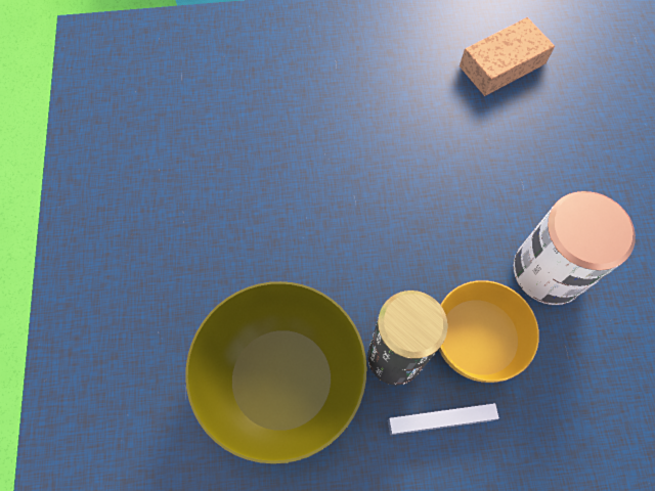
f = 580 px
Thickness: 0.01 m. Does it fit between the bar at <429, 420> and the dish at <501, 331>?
Yep
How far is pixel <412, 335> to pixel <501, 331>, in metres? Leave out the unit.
0.17
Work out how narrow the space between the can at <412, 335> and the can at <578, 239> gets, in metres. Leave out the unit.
0.12
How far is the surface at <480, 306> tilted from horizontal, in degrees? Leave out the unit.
1
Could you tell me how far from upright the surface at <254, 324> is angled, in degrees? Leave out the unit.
45
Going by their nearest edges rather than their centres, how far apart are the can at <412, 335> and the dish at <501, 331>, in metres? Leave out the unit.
0.01
